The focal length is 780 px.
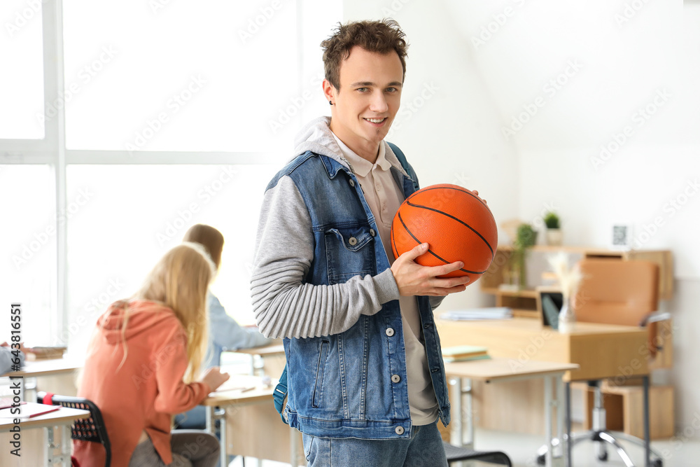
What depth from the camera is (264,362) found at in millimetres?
4617

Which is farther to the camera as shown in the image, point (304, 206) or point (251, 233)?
point (251, 233)

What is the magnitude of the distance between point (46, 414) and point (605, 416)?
4130 mm

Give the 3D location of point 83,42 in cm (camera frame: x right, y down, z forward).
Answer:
(-178, -128, 525)

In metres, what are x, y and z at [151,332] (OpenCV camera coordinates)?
(-0.74, 0.37, 2.92)

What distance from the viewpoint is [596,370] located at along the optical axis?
4516mm

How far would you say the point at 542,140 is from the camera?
259 inches

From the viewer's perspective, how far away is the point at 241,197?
6.07 m

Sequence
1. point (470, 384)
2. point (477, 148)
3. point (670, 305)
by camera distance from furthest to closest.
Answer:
1. point (477, 148)
2. point (670, 305)
3. point (470, 384)

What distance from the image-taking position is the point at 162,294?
3049mm

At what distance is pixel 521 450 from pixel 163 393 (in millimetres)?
3085

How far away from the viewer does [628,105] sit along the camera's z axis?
5734mm

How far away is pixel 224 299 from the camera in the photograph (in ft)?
19.7

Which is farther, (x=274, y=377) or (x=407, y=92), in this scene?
(x=407, y=92)

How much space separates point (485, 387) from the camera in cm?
471

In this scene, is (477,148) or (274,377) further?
(477,148)

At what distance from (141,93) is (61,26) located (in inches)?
26.5

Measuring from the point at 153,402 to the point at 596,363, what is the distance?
269 cm

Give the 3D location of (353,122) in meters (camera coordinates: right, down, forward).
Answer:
(0.01, -0.24, 1.69)

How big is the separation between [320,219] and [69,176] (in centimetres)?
407

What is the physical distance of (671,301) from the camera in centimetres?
560

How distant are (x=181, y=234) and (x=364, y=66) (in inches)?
168

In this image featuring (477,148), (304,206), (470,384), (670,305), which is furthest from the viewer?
(477,148)
